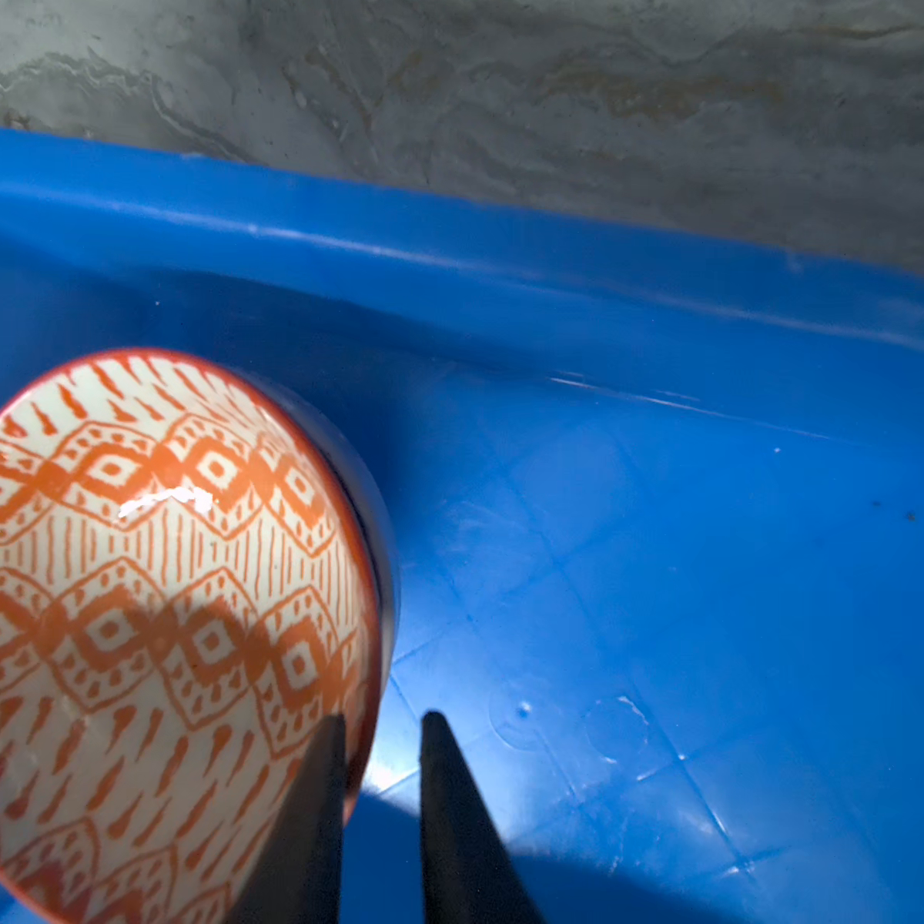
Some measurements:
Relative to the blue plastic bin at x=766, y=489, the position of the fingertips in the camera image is lower.
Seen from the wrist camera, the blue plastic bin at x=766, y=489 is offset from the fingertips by 5 in right.
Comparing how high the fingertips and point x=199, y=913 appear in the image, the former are higher.
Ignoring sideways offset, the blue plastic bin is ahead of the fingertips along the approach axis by 3 in.
